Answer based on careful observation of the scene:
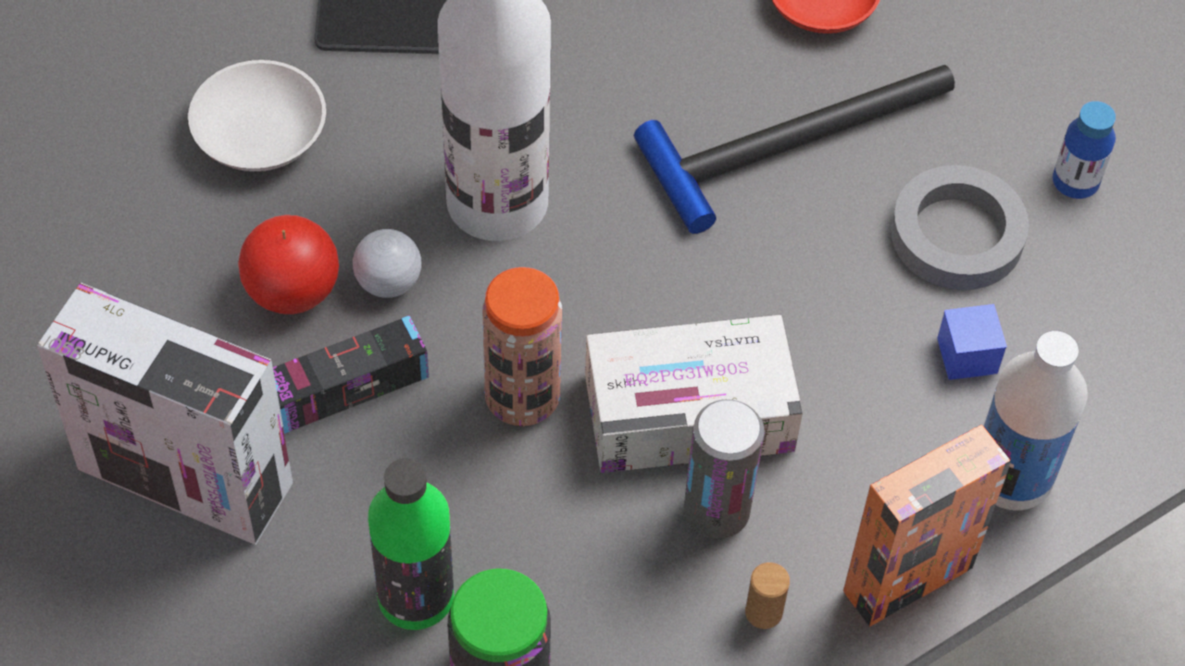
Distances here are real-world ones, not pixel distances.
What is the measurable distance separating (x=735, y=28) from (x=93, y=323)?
69.9 cm

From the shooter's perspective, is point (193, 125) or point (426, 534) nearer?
point (426, 534)

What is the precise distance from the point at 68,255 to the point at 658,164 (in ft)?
1.669

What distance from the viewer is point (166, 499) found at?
1.813 m

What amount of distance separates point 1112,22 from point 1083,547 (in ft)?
1.803

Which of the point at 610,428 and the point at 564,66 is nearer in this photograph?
the point at 610,428

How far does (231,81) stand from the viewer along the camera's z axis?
2.034 metres

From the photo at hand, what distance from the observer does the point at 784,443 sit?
1.851 m

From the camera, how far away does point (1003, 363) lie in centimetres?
191.6

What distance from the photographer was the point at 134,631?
5.796 feet

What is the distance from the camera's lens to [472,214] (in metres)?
1.947

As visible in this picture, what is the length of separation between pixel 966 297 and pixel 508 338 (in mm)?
425

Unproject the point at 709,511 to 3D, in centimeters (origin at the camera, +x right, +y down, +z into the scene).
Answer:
(9.0, 13.8, 178.2)

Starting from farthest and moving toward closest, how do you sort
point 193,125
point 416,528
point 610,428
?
point 193,125, point 610,428, point 416,528

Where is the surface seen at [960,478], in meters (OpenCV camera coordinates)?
(0.264, 0.105, 1.659)

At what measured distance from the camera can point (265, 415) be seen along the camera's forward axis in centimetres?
171.7

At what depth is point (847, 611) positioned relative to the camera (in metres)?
1.790
